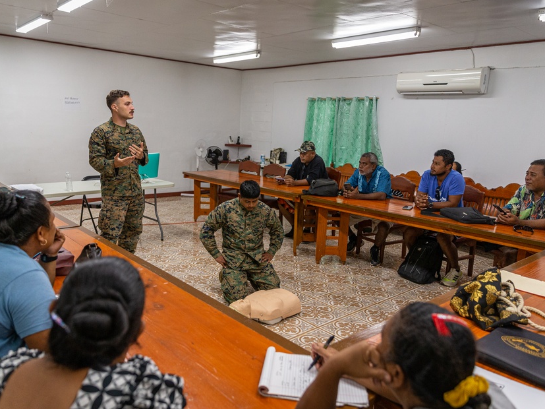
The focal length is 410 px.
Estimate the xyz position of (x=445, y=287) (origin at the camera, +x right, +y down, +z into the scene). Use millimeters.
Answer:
(1655, 800, 4021)

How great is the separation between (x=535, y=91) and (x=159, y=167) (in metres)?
6.02

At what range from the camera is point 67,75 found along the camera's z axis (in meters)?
6.49

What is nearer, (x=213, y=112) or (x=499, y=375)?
(x=499, y=375)

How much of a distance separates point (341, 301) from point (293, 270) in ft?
2.75

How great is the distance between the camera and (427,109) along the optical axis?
6006 mm

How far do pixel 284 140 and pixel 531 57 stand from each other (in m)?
4.19

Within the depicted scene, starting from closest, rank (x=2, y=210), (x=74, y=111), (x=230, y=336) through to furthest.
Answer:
(x=2, y=210) → (x=230, y=336) → (x=74, y=111)

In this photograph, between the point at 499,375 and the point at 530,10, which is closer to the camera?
the point at 499,375

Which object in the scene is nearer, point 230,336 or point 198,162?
point 230,336

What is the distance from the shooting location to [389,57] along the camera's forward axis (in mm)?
6348

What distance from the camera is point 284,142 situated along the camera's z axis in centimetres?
805

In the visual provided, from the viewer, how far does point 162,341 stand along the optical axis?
1.48m

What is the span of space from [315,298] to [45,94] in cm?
540

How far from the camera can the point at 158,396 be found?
87cm

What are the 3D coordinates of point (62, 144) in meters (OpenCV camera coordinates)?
(-3.43, -0.98, 6.62)

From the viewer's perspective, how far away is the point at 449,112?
19.0 feet

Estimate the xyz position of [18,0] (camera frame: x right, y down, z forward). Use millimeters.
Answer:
(-2501, -1999, 3960)

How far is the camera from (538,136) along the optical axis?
5.08m

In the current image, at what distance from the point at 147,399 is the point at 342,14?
4.05 metres

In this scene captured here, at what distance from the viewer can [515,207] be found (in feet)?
12.0

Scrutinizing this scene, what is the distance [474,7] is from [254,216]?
267cm

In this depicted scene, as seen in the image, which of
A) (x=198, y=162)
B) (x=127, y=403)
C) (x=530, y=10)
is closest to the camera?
(x=127, y=403)
